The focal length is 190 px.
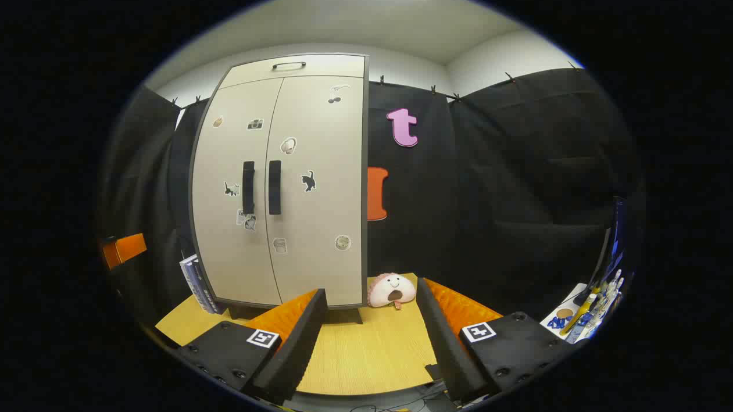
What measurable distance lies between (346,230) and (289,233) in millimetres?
159

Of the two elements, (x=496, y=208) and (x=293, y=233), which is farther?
(x=496, y=208)

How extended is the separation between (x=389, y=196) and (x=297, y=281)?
0.747 metres

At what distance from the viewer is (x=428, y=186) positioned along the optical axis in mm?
1110

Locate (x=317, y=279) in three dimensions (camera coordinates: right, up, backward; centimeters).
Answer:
(-14.7, -24.8, -50.3)

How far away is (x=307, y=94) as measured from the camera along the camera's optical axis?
1.470 feet

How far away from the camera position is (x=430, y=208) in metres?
1.125

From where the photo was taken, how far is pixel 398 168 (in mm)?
1063

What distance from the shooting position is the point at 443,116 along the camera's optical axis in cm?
110.0

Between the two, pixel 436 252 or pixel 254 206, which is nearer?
pixel 254 206

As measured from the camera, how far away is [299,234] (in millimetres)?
479

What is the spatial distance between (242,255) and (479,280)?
1.206m

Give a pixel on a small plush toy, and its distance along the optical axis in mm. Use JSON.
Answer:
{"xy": [392, 289], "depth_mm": 685}

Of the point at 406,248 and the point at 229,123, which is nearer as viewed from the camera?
the point at 229,123

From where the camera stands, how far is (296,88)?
43.8 cm

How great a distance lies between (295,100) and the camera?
442mm

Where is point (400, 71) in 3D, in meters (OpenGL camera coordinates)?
(0.264, 1.217, -1.096)

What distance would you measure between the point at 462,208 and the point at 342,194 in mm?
920
